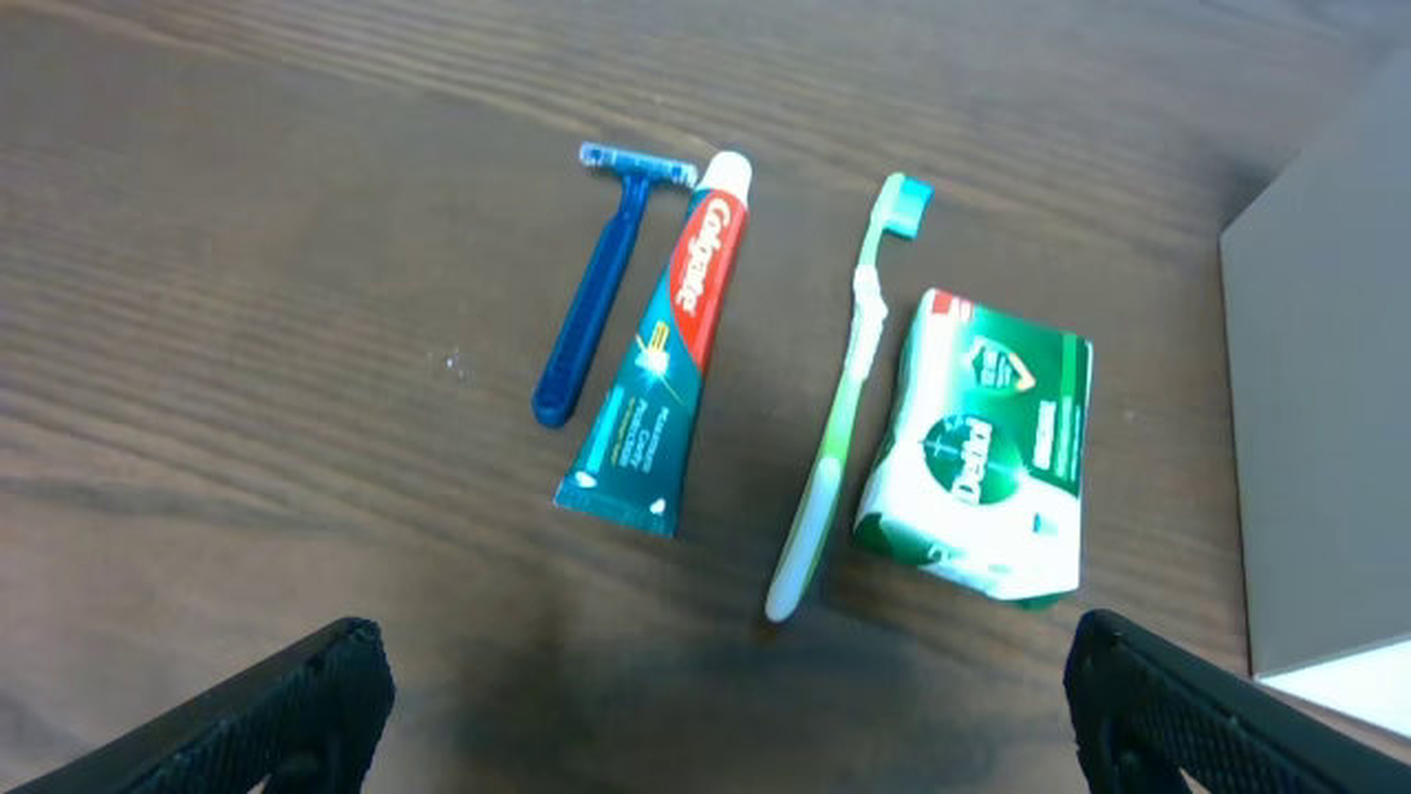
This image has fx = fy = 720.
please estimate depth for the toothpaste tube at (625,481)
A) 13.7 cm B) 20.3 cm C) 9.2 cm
B

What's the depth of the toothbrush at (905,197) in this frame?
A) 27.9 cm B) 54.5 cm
A

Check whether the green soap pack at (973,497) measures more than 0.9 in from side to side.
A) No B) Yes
B

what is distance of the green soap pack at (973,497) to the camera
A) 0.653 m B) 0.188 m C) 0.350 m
B

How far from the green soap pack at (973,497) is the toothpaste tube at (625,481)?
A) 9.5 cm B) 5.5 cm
A

